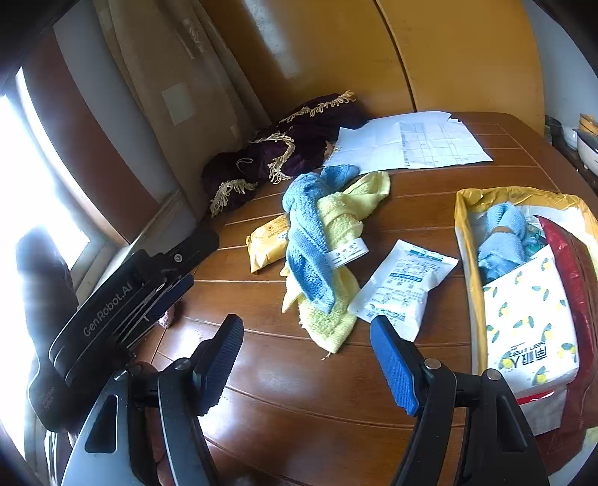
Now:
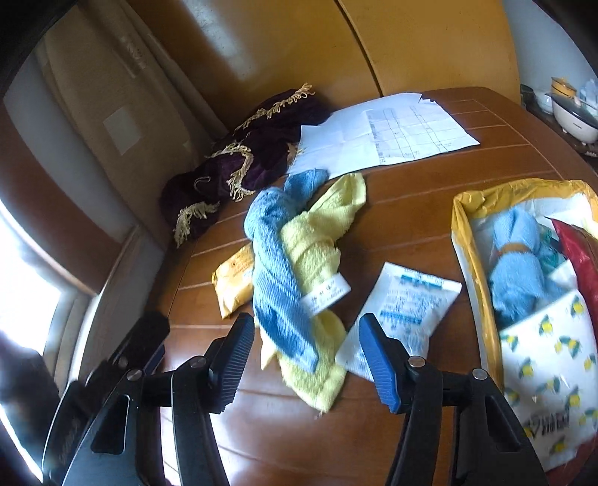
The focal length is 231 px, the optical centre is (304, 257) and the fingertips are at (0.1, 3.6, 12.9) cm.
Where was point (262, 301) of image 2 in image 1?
[295, 251]
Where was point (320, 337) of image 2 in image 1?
[338, 287]
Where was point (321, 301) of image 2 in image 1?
[344, 256]
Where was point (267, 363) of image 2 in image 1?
[288, 306]
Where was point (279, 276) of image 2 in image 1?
[312, 233]
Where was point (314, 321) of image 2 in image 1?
[335, 272]
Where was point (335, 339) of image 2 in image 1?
[350, 292]
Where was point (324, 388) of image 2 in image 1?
[335, 332]
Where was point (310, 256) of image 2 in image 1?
[339, 222]
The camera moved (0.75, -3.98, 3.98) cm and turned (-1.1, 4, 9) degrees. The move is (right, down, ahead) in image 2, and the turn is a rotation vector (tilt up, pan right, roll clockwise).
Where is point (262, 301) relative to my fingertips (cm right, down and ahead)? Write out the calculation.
Match in image 1: (295, 251)
Lens distortion: small
With the camera's turn undone = (295, 251) rotated by (1.1, -4, -9) degrees = (278, 249)
Shift in y = 249 - 301 = -52 px
Pixels from centre = 249 - 257 = -8 px
Depth = (focal length * move down - pixels from centre * move ahead) / shift = (231 * (-3.98) - (-8) * 3.98) / (-52) = (-919.38 - (-31.84)) / (-52) = -887.54 / (-52) = 17.1 cm
Right of the camera = (x - centre x) * depth / focal length = (262 - 304) * 17.1 / 231 = -3.1 cm
Down from the camera = (y - centre y) * depth / focal length = (301 - 257) * 17.1 / 231 = 3.3 cm
From the fingertips = (right, down, depth) - fingertips = (-3.1, 3.3, 17.1) - (0.1, 3.6, 12.9) = (-3.2, -0.3, 4.2) cm
Would closing now pinch that exact spot? no
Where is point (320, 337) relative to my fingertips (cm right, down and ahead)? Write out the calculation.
Match in image 1: (338, 287)
Lens distortion: small
With the camera's turn undone = (338, 287) rotated by (1.1, -4, -9) degrees = (326, 278)
Shift in y = 278 - 337 = -59 px
Pixels from centre = 278 - 257 = 21 px
Depth = (focal length * move down - pixels from centre * move ahead) / shift = (231 * (-3.98) - 21 * 3.98) / (-59) = (-919.38 - 83.58) / (-59) = -1002.96 / (-59) = 17.0 cm
Right of the camera ≈ 1.2 cm
Down from the camera ≈ 6.1 cm
From the fingertips = (right, down, depth) - fingertips = (1.2, 6.1, 17.0) - (0.1, 3.6, 12.9) = (1.1, 2.5, 4.1) cm
Would closing now pinch that exact spot? no
